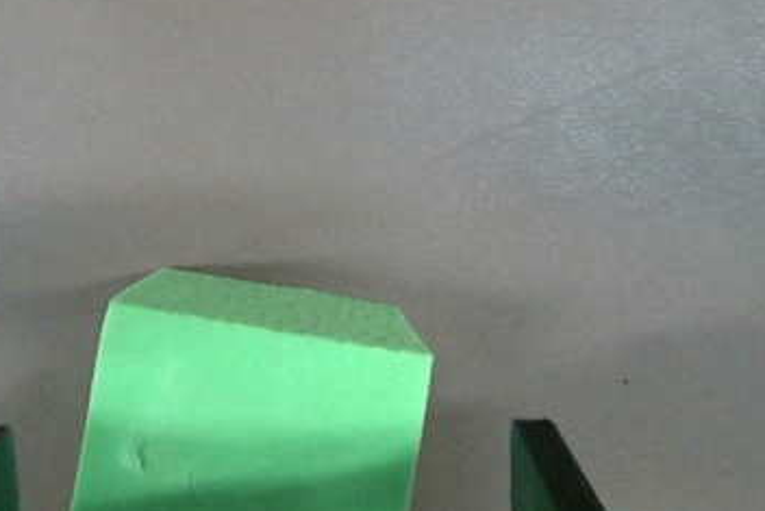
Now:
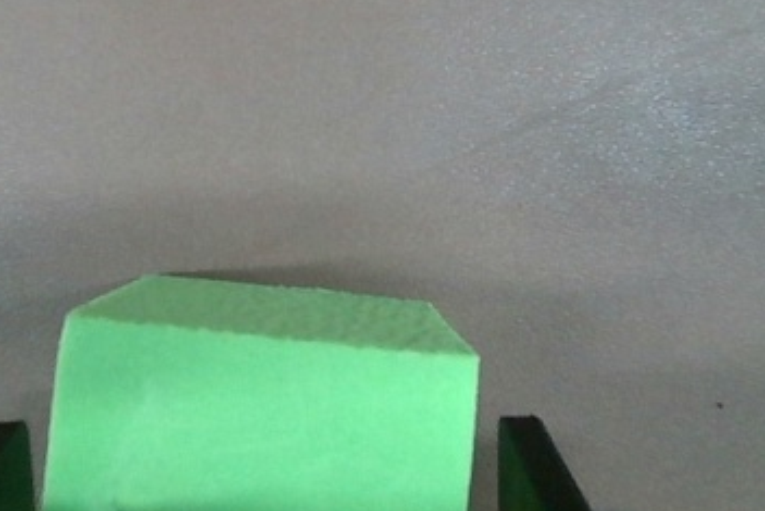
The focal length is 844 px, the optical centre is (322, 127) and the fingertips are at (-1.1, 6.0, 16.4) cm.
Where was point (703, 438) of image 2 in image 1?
[610, 407]
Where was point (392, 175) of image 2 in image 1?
[355, 186]
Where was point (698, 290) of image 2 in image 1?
[610, 285]
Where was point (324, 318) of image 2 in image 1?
[311, 316]
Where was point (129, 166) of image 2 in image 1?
[131, 176]
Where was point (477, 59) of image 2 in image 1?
[428, 89]
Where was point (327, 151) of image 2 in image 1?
[300, 165]
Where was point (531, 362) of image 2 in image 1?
[470, 344]
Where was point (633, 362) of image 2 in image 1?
[555, 345]
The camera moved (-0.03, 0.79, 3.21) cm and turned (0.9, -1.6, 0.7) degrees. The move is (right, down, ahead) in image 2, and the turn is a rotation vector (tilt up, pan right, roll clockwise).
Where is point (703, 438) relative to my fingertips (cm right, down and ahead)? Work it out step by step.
Same point in image 1: (610, 407)
Lens distortion: small
Without the rotation = (610, 407) rotated by (-0.9, 1.6, -0.7) degrees = (642, 421)
Disparity in x = 642 - 703 = -61 px
Pixels from centre = 642 - 322 = 320 px
Depth = (focal length × move right - pixels from centre × move ahead) / disparity = (844 × (-0.03) - 320 × 3.21) / (-61) = (-25.32 - 1027.2) / (-61) = -1052.52 / (-61) = 17.3 cm
Right of the camera = (x - centre x) × depth / focal length = (703 - 322) × 17.3 / 844 = 7.8 cm
Down from the camera = (y - centre y) × depth / focal length = (438 - 127) × 17.3 / 844 = 6.4 cm
From the fingertips = (right, down, depth) - fingertips = (7.8, 6.4, 17.3) - (-1.1, 6.0, 16.4) = (8.9, 0.4, 0.9) cm
Between the fingers? no
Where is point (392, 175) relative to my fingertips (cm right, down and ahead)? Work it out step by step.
Same point in image 1: (355, 186)
Lens distortion: small
Without the rotation = (355, 186) rotated by (-0.9, 1.6, -0.7) degrees = (379, 199)
Disparity in y = 199 - 175 = 24 px
Pixels from centre = 199 - 127 = 72 px
Depth = (focal length × move down - pixels from centre × move ahead) / disparity = (844 × 0.79 - 72 × 3.21) / 24 = (666.76 - 231.12) / 24 = 435.64 / 24 = 18.2 cm
Right of the camera = (x - centre x) × depth / focal length = (392 - 322) × 18.2 / 844 = 1.5 cm
Down from the camera = (y - centre y) × depth / focal length = (175 - 127) × 18.2 / 844 = 1.0 cm
From the fingertips = (right, down, depth) - fingertips = (1.5, 1.0, 18.2) - (-1.1, 6.0, 16.4) = (2.6, -5.0, 1.8) cm
Between the fingers? no
